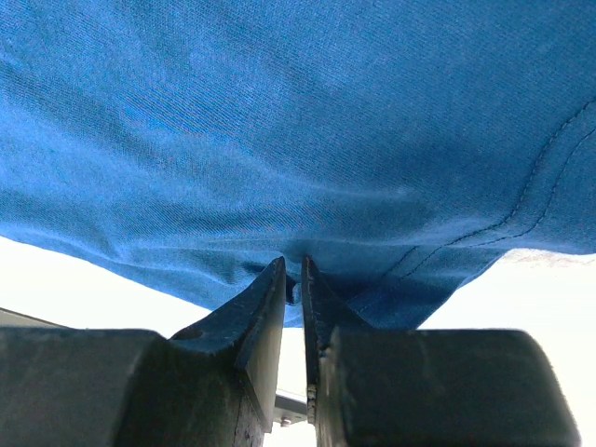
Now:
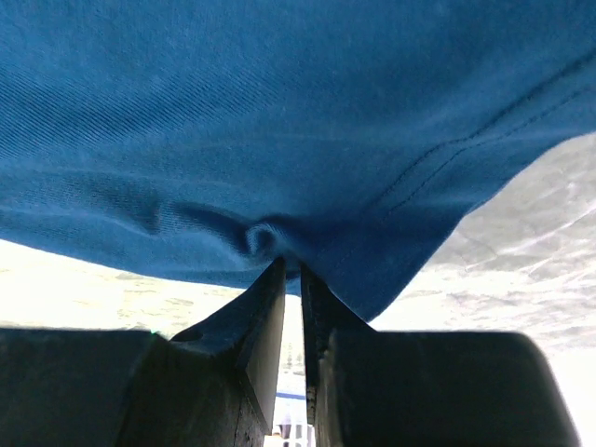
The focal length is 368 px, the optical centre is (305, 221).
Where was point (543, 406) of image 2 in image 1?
on the gripper
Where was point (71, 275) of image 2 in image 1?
[168, 304]
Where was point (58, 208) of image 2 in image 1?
[172, 266]
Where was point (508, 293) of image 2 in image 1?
hidden
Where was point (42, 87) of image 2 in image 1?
[176, 203]
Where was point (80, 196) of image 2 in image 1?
[186, 260]
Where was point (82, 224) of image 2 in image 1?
[183, 275]
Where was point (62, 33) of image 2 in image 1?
[191, 181]
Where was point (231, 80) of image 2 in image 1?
[282, 206]
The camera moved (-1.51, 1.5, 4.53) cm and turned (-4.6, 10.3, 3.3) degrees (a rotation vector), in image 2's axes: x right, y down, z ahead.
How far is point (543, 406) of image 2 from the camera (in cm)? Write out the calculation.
Same point in image 1: it moves with the camera, so can't triangulate
Estimated depth ~ 3.0 cm
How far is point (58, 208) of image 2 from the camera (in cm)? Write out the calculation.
Same point in image 1: (172, 266)
Lens distortion: small
Corrected for the turn = (172, 266) rotated by (4.6, -10.3, -3.3) degrees = (95, 249)
Shift in y = 249 - 208 = 41 px
Pixels from centre = 249 - 221 = 28 px
Depth = (focal length * move down - pixels from centre * move ahead) / shift = (368 * 1.5 - 28 * 4.53) / 41 = (552 - 126.84) / 41 = 425.16 / 41 = 10.4 cm
